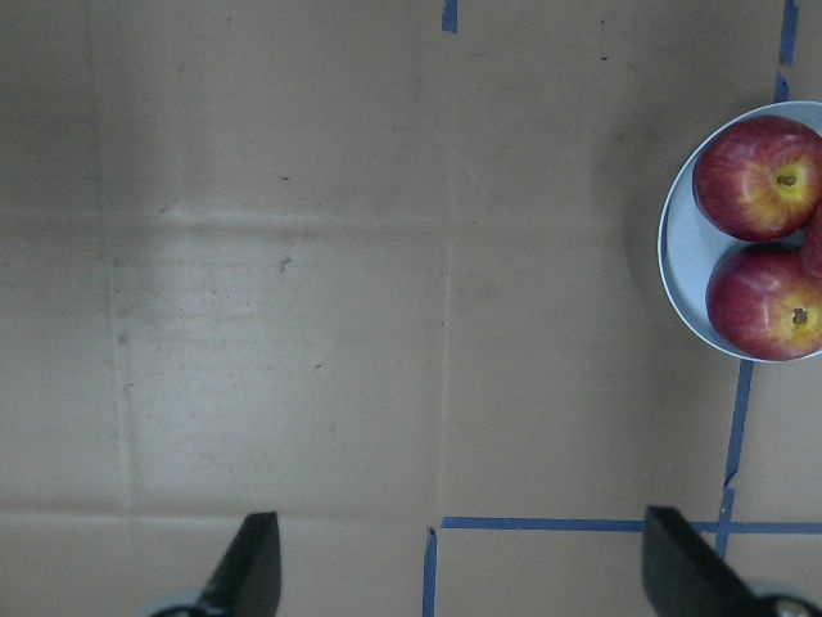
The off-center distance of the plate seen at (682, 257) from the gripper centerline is 18.2 cm to the right.
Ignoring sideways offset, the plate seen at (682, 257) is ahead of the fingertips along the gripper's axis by 28.5 cm.
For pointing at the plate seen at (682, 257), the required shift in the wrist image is up.
